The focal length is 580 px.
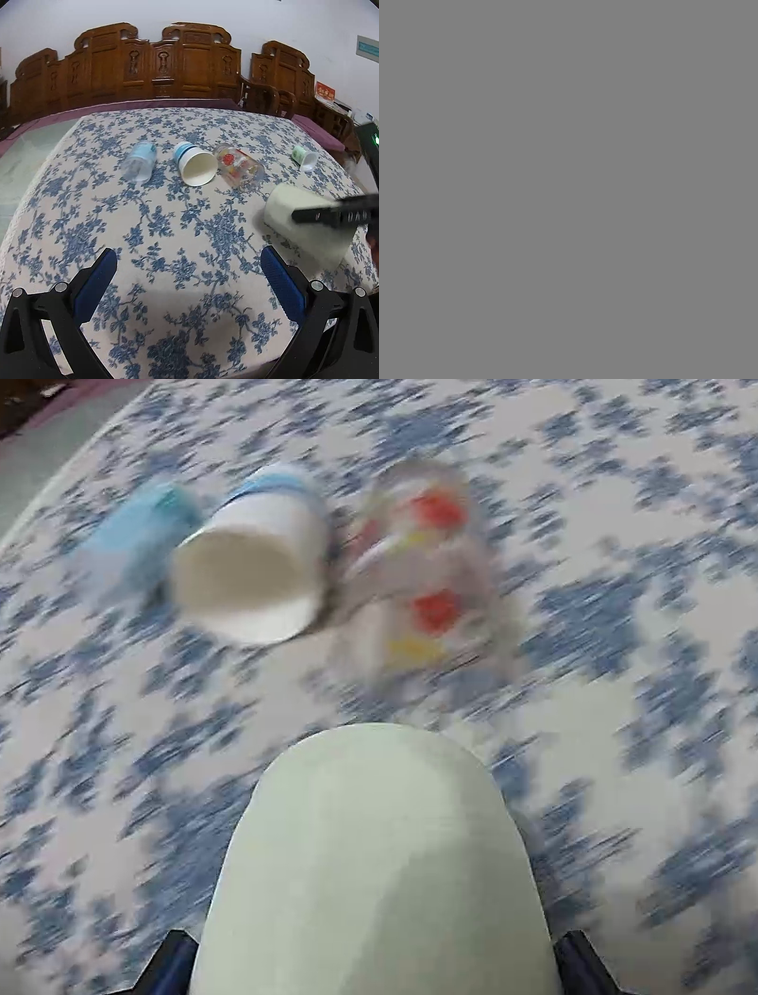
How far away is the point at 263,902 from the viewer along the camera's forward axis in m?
0.10

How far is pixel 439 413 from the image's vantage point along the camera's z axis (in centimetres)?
38.8

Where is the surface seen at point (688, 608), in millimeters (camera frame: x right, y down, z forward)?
(137, -40, 234)

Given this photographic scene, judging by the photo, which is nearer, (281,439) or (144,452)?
(281,439)

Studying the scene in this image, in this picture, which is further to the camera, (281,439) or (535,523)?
(281,439)

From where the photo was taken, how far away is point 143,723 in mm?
277

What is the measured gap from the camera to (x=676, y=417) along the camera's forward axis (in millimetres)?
331

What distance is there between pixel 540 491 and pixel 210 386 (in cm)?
44.0

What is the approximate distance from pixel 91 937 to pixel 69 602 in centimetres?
25.6

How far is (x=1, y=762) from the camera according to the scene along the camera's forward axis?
29.7cm

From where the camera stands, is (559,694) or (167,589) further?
(167,589)

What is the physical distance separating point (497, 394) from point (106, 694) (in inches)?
13.27

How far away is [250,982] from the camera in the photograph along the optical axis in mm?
84

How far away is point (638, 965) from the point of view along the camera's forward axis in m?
0.16

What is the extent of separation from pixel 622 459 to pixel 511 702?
0.626ft

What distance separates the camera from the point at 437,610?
0.26 meters

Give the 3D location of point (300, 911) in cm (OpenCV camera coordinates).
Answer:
(-1.4, 3.8, 9.3)

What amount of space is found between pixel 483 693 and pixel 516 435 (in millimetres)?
209

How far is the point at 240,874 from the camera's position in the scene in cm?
10.7

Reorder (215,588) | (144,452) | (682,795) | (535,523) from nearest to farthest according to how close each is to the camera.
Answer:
(682,795), (215,588), (535,523), (144,452)

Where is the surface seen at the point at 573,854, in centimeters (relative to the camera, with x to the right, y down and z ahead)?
(6.7, 5.6, 18.5)

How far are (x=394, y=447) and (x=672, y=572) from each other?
0.20 meters

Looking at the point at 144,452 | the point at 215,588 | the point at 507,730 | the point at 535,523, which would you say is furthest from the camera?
the point at 144,452
